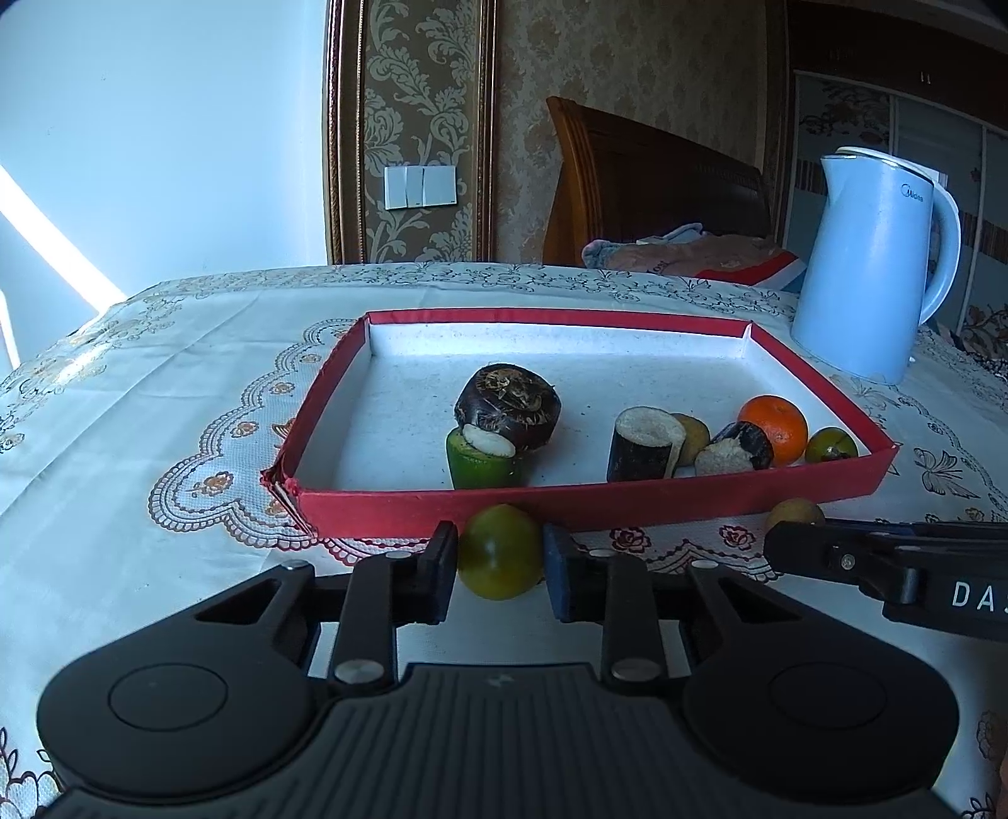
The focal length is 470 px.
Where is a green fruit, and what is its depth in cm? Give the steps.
Pixel: (502, 541)
Edge pixels: (500, 504), (500, 600)
Size in pixels = 600 − 504 = 96 px
Actual size ≈ 3.3 cm
Distance from the camera = focal length × actual size / size in pixels = 470 × 3.3 / 96 = 16.2 cm
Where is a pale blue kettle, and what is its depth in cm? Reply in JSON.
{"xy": [862, 302], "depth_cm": 35.1}
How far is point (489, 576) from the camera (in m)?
0.15
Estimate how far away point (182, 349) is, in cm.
35.9
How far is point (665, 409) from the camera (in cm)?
28.9
